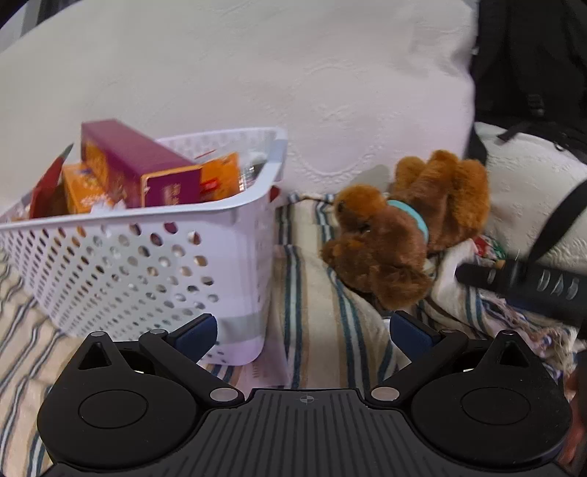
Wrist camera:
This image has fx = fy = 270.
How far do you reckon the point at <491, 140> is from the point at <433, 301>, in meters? 0.317 m
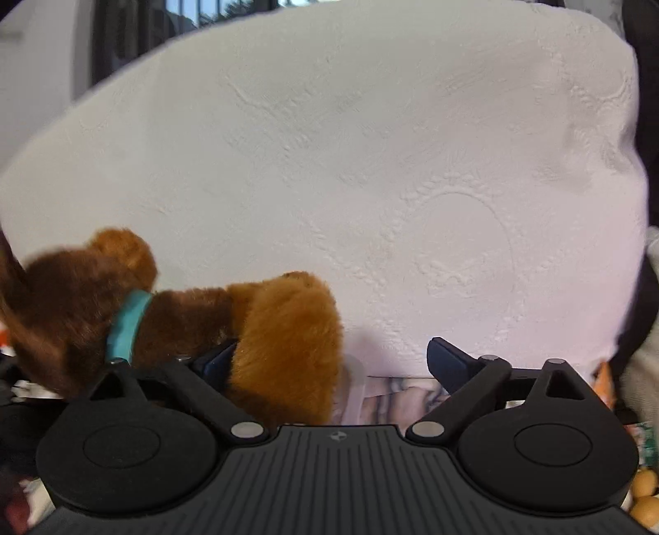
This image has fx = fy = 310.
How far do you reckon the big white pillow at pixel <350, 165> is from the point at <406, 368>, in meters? 0.231 m
